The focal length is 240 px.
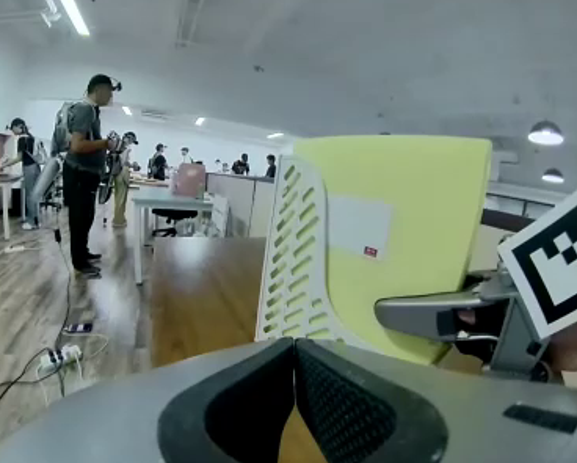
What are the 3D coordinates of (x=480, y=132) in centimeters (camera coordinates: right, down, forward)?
(451.2, -230.3, 442.3)

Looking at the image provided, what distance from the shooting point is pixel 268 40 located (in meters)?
3.340

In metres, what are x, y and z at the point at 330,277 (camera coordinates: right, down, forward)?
(0.046, 0.051, 0.259)

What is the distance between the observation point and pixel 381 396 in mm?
60

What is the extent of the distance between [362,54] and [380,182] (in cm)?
449.4

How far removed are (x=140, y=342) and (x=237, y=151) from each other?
4490 millimetres

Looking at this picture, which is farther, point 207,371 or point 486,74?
point 486,74

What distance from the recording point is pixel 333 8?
8.285ft

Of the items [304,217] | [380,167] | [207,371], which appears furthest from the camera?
[304,217]

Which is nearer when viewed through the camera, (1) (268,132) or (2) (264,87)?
(2) (264,87)

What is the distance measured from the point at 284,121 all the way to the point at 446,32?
336.7 centimetres

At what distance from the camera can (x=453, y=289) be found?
17.0cm

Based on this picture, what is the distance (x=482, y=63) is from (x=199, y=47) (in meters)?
4.859

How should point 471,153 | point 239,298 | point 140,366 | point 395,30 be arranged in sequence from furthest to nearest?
point 395,30
point 140,366
point 239,298
point 471,153

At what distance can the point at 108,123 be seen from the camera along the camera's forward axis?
4219mm

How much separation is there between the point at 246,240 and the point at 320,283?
80.2 cm

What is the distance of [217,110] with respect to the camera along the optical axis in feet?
14.256

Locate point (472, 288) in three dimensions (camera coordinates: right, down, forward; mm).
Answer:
(153, 47, 166)

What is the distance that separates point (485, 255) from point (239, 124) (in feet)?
16.897

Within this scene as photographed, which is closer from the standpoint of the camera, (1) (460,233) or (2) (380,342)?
(1) (460,233)

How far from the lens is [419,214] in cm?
18.9

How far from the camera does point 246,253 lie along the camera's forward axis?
869 mm

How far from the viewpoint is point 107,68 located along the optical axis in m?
3.229
